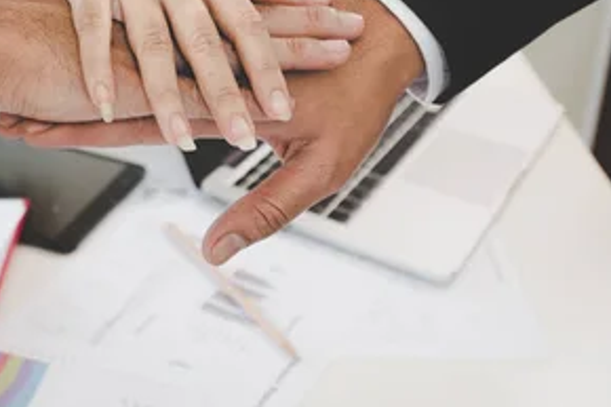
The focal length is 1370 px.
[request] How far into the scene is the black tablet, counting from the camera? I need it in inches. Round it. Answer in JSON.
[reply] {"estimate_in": 43}
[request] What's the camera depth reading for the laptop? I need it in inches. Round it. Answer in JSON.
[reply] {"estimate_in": 45}
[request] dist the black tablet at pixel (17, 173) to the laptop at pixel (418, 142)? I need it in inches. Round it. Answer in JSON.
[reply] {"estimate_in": 13}
